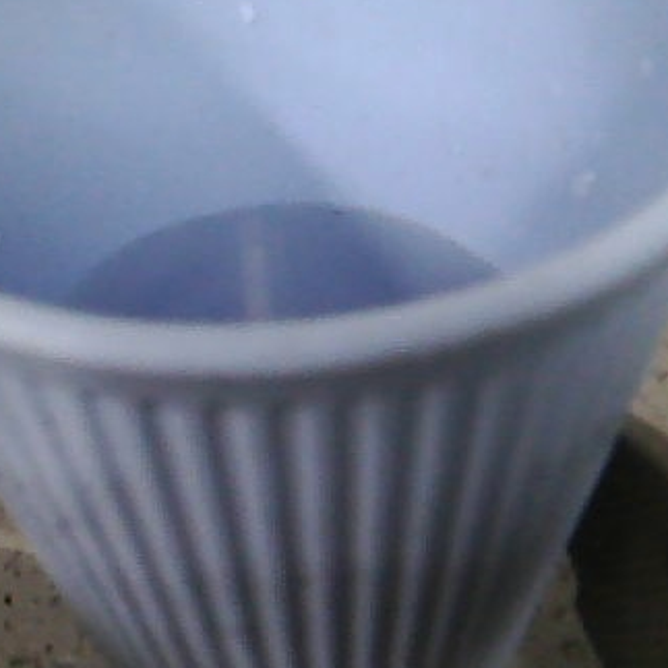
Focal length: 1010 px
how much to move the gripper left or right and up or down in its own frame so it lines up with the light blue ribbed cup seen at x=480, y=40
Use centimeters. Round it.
You'd move 3 cm right and 5 cm up.

